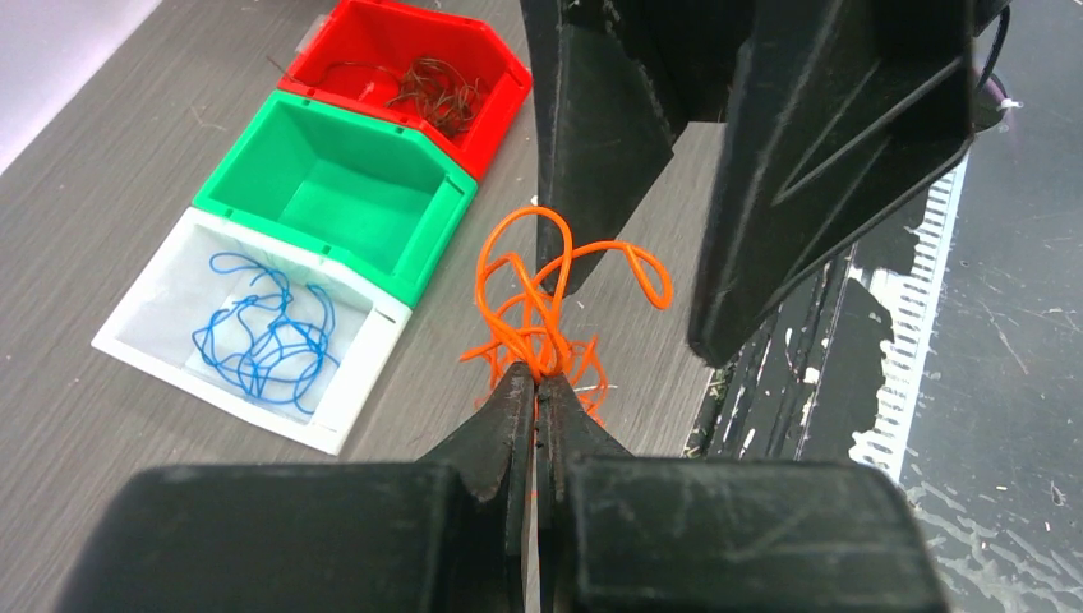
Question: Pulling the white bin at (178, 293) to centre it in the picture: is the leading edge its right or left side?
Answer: right

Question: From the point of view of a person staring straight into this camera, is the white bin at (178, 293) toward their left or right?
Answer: right

